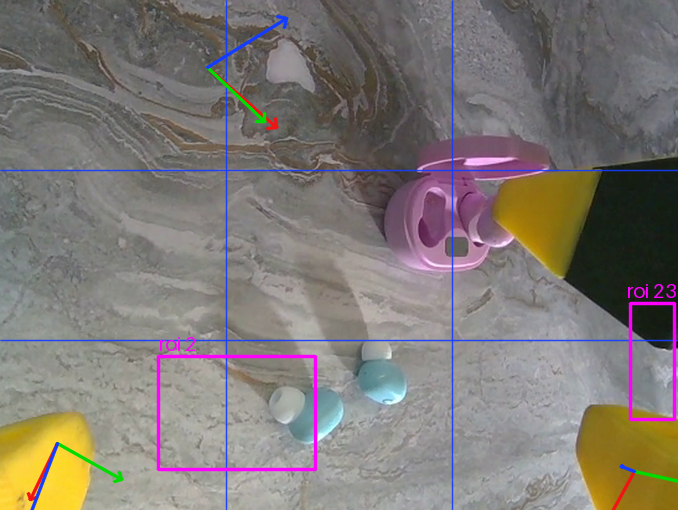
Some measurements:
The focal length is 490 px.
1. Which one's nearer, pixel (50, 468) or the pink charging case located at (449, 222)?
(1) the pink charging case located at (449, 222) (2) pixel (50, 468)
2
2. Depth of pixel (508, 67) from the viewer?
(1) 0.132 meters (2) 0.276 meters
2
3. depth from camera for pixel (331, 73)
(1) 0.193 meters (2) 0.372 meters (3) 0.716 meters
1
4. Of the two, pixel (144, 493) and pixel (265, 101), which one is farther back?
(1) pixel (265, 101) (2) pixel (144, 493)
1
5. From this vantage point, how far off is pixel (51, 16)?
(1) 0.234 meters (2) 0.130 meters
2
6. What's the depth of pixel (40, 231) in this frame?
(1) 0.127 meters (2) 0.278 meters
1
